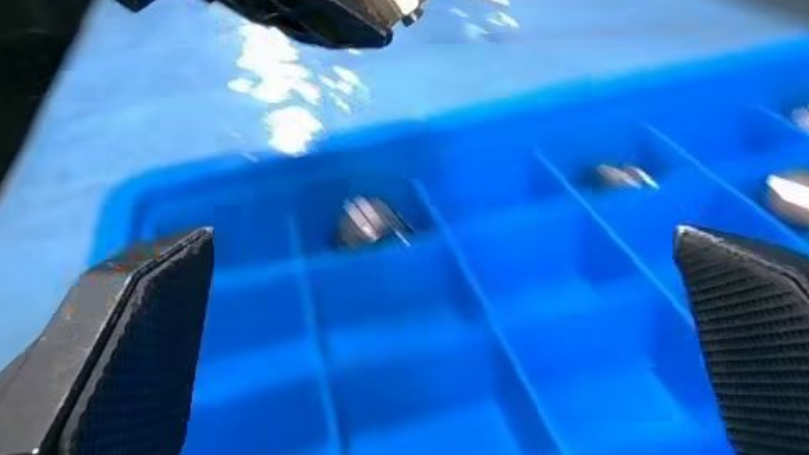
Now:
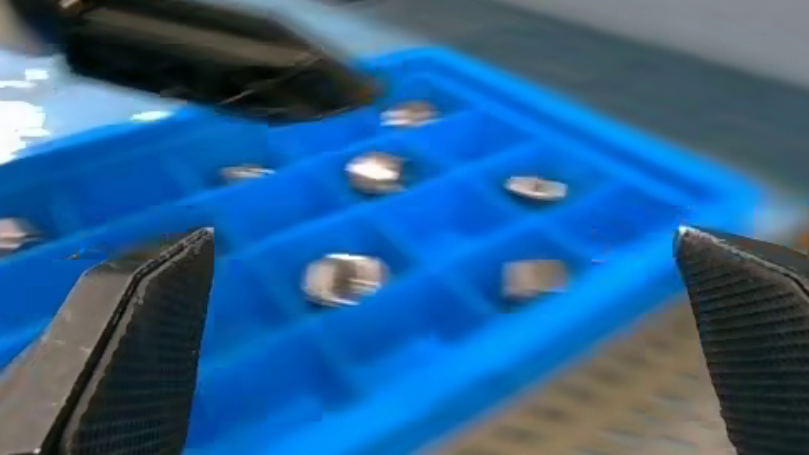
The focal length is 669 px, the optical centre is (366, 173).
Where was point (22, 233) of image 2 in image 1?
[383, 219]
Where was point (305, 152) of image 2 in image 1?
[689, 157]
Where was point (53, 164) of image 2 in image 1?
[413, 147]
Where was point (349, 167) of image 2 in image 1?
[768, 188]
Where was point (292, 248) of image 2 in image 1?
hidden
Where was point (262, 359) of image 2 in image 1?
[696, 442]
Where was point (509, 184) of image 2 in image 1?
out of view
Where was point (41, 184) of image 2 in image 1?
[399, 168]
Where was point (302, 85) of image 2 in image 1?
moved
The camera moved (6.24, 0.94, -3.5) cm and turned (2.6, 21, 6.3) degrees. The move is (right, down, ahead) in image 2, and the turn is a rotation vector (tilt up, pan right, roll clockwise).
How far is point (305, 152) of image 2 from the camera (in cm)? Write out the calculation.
Same point in image 1: (689, 157)
Lens distortion: small
Without the rotation = (689, 157) rotated by (-2.6, -21, -6.3) degrees = (420, 169)
Shift in x = 420 − 305 = 115 px
Pixels from centre = 420 − 366 = 54 px
Depth = (focal length × move right − pixels from centre × move ahead) / shift = (669 × 6.24 − 54 × (-3.5)) / 115 = (4174.56 − (-189)) / 115 = 4363.56 / 115 = 37.9 cm
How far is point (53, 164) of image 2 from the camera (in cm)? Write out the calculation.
Same point in image 1: (413, 147)
Lens distortion: small
Without the rotation = (413, 147) rotated by (-2.6, -21, -6.3) degrees = (161, 186)
Shift in x = 161 − 53 = 108 px
Pixels from centre = 161 − 366 = -205 px
Depth = (focal length × move right − pixels from centre × move ahead) / shift = (669 × 6.24 − (-205) × (-3.5)) / 108 = (4174.56 − 717.5) / 108 = 3457.06 / 108 = 32.0 cm
